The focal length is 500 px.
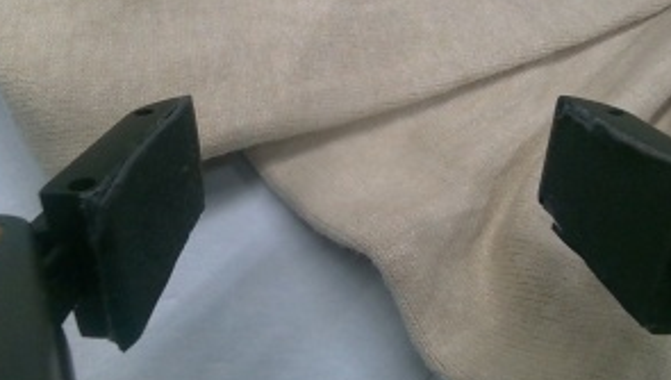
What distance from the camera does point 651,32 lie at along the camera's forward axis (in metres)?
0.168

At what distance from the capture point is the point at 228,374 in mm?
119

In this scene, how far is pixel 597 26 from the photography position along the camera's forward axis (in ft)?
0.545

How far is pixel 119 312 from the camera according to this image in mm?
78

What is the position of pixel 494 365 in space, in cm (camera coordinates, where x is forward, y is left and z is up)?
(10.3, -3.3, -3.6)

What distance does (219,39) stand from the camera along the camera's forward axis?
0.455 ft

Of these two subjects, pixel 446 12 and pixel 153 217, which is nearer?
pixel 153 217

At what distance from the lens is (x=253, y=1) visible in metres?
0.148

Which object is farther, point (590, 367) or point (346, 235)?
point (346, 235)

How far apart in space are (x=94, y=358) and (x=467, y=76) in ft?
0.418

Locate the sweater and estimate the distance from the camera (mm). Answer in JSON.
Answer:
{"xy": [403, 39], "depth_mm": 149}

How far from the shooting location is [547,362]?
103mm

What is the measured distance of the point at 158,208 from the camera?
0.287ft

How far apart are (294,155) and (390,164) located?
0.087ft

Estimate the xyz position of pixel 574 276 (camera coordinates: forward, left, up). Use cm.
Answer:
(10.7, -5.2, -1.9)

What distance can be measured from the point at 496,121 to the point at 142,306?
0.362ft

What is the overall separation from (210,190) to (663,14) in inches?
6.66
